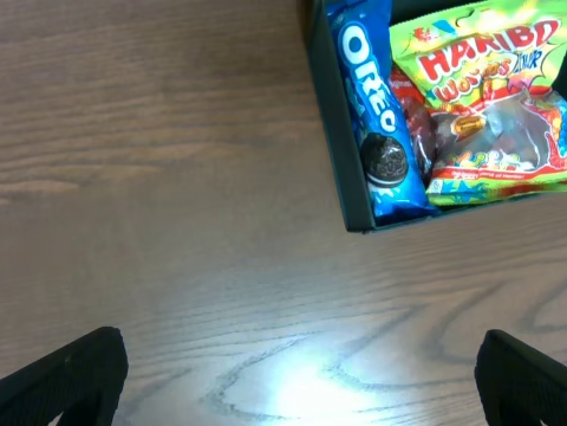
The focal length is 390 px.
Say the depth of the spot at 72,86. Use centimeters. Depth: 35.2 centimeters.
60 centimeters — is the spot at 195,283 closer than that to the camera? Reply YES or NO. YES
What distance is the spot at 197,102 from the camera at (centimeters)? The camera is 35.6 centimeters from the spot at 197,102.
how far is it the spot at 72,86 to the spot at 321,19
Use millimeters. It's about 231 millimeters.
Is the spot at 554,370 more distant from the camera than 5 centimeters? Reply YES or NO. YES
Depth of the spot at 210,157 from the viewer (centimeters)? I'd estimate 35.5 centimeters.
